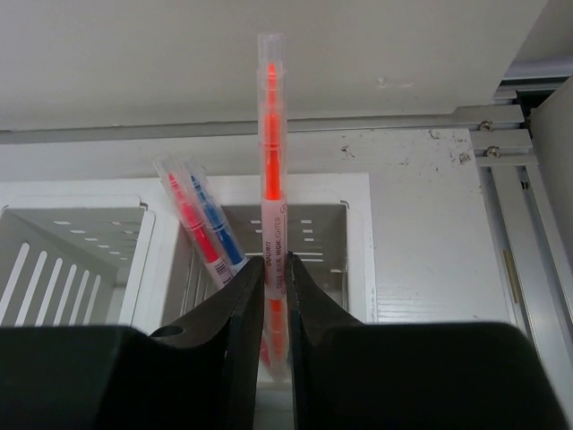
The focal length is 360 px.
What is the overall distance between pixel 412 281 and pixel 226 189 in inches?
6.80

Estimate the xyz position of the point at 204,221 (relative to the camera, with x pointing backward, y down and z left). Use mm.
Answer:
(-158, 2, 37)

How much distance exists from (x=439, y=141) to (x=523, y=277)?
0.431 feet

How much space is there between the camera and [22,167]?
35.4 cm

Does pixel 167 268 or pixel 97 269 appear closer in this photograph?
pixel 167 268

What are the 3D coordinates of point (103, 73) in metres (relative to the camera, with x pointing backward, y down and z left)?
(-0.314, -0.129, 0.166)

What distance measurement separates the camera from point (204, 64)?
0.300 meters

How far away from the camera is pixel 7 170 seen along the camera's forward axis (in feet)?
1.162

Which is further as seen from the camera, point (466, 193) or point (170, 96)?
point (170, 96)

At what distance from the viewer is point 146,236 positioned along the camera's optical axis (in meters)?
0.156

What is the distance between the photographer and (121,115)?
1.196 feet

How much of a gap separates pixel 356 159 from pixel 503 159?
13.4cm

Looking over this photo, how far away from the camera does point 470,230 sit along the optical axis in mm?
279

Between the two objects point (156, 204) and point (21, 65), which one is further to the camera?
point (21, 65)

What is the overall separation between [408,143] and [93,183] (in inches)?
10.05

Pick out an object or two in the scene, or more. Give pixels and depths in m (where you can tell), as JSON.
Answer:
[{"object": "upright orange pen", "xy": [271, 134], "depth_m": 0.135}, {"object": "white mesh box", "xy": [358, 224]}]

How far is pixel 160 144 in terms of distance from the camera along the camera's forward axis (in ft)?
1.142

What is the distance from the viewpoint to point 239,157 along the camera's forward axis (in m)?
0.331
